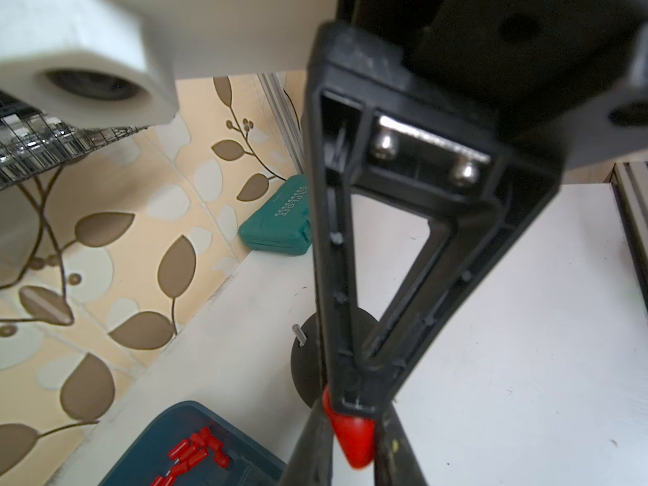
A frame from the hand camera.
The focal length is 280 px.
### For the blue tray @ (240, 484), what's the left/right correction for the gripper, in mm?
131 millimeters to the left, roughly.

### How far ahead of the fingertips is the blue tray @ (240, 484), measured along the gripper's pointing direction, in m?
That'd be 0.114 meters.

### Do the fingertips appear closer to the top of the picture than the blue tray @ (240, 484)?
Yes.

